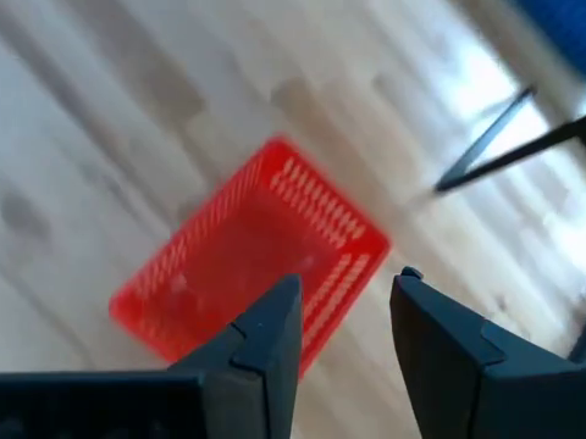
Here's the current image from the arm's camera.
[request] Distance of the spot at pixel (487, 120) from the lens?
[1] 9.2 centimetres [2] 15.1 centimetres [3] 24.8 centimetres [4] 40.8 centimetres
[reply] [4]
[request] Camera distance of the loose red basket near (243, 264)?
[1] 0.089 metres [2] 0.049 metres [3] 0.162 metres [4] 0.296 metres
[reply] [4]
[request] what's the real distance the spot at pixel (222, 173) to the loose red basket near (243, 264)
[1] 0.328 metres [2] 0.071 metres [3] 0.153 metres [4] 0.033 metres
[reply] [2]
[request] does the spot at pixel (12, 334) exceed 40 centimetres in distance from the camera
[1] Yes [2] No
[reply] [2]
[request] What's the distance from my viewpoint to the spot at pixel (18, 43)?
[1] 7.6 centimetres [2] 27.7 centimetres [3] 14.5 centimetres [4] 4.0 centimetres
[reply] [2]
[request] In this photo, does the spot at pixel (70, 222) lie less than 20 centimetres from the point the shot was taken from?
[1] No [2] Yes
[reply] [1]
